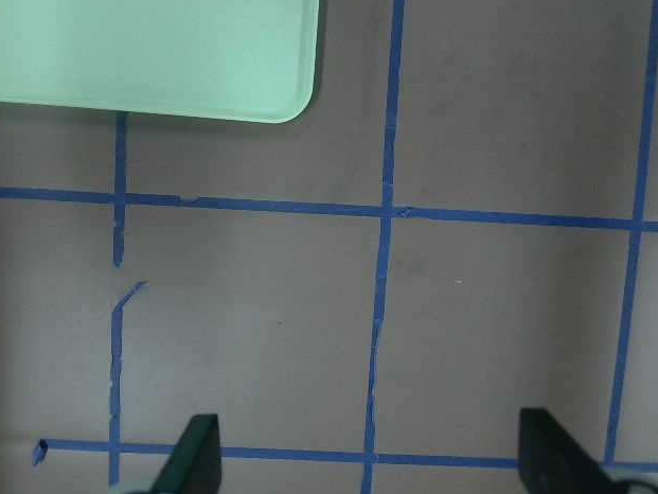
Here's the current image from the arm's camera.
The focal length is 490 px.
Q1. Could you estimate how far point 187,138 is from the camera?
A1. 44.5 cm

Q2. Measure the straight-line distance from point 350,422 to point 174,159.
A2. 29.8 cm

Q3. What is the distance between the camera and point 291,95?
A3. 44.2 cm

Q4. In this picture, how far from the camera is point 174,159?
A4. 44.7 cm

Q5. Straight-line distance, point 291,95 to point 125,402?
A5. 32.6 cm

